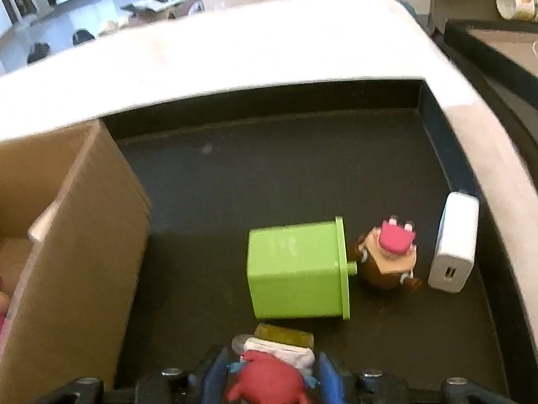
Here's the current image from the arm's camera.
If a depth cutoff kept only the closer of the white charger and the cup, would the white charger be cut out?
no

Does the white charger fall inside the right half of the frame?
yes

